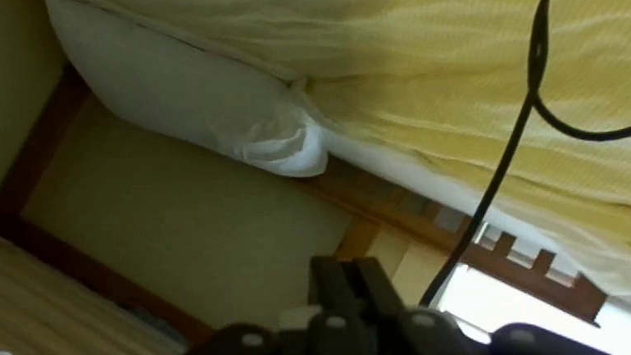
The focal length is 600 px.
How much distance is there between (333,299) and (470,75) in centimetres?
75.6

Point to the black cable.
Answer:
[537,44]

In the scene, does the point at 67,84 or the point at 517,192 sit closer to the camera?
the point at 517,192

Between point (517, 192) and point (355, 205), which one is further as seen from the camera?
point (355, 205)

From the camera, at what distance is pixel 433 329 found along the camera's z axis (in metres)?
0.127

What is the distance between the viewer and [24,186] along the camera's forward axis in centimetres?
152.9

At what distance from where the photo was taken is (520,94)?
790 mm

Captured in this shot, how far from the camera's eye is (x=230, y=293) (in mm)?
1490

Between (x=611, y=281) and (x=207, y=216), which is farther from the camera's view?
(x=207, y=216)

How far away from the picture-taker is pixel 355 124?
1.079m

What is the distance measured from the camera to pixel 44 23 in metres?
1.424

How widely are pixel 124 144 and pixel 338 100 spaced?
0.740 metres

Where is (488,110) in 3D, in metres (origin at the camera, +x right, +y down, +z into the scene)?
(0.225, -0.087, 0.842)

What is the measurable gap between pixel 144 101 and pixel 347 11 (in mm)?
637

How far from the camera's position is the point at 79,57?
1.343 m

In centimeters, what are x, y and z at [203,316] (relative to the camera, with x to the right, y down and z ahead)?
(-28.3, 35.0, 147.8)

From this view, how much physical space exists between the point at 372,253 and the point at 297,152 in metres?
0.386

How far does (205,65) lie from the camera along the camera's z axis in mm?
1232
